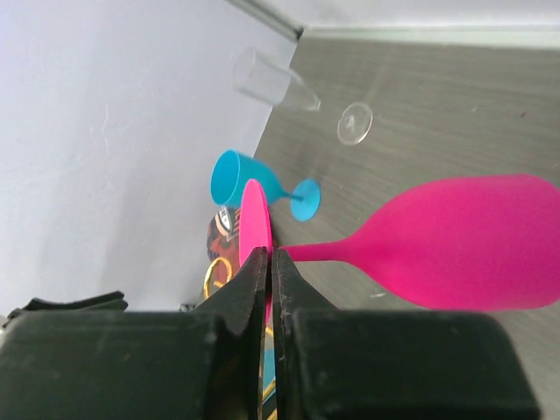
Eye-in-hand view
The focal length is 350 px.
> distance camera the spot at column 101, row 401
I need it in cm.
Looks like 2.9 cm.
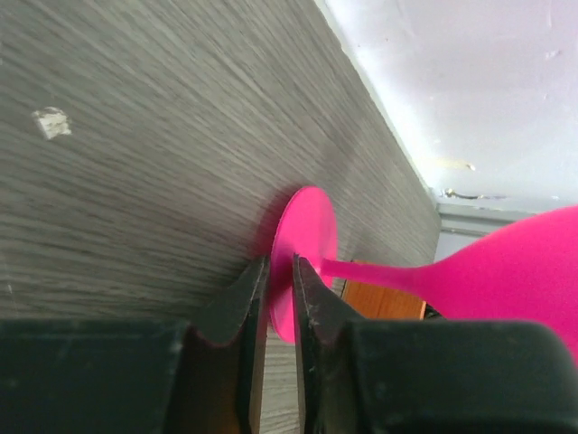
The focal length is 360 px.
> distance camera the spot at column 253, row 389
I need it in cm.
Looks like 8.6 cm.
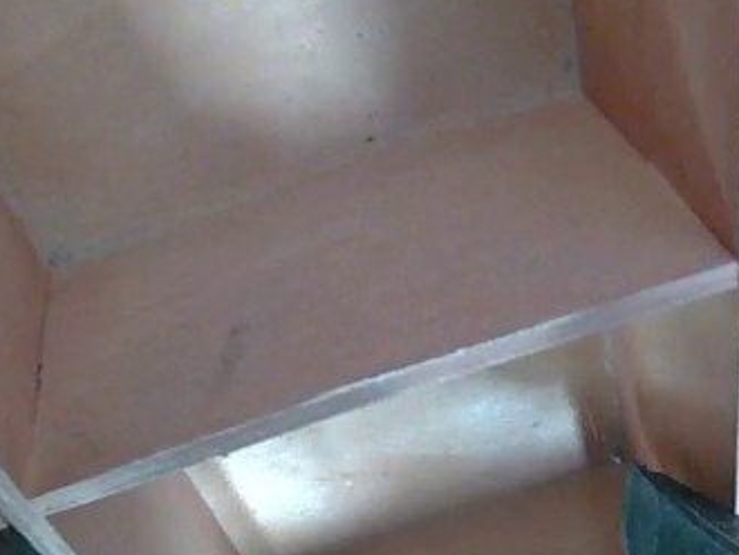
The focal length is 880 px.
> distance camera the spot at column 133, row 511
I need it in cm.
Looks like 12.0 cm.
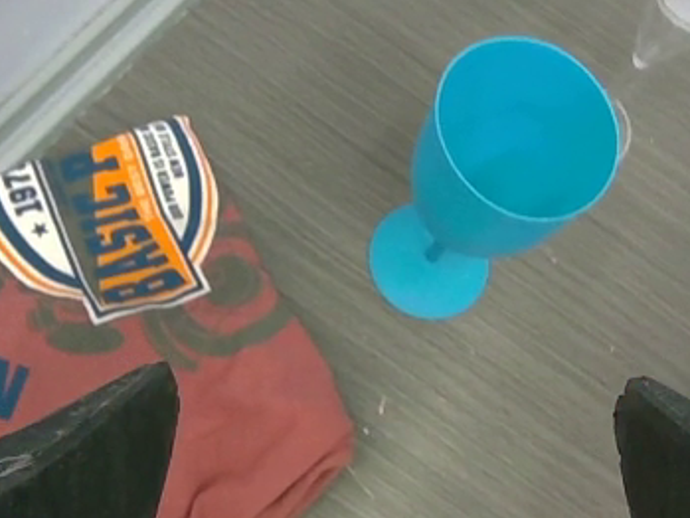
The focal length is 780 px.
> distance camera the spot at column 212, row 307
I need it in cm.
Looks like 40.7 cm.
